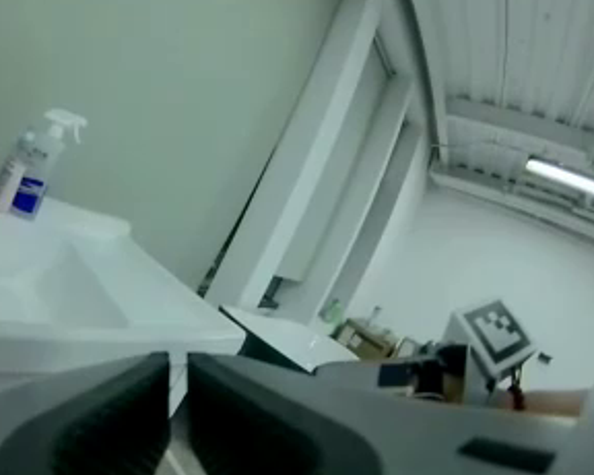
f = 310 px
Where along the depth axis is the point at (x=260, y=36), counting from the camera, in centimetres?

118.0 centimetres

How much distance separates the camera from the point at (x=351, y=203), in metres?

2.386 metres

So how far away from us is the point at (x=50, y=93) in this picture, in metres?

0.603 metres

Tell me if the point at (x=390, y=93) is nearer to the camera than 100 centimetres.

No

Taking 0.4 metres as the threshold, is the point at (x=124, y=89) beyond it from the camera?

Yes

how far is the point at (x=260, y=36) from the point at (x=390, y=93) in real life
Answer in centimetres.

153.7 centimetres

